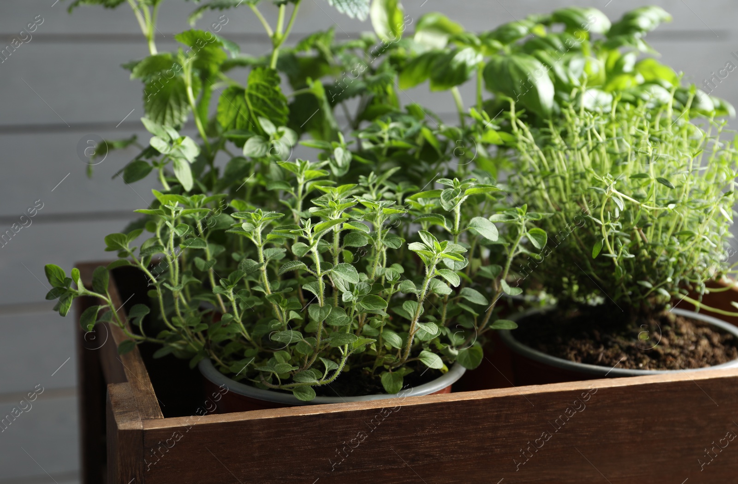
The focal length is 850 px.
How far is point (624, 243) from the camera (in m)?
0.48
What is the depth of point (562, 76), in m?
0.54
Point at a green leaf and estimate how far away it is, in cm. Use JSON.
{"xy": [521, 81], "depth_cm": 51.6}
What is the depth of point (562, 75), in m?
0.54
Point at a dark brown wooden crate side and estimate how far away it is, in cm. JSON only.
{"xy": [126, 361], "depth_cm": 43.3}
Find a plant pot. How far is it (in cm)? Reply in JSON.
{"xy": [282, 400], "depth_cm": 40.3}
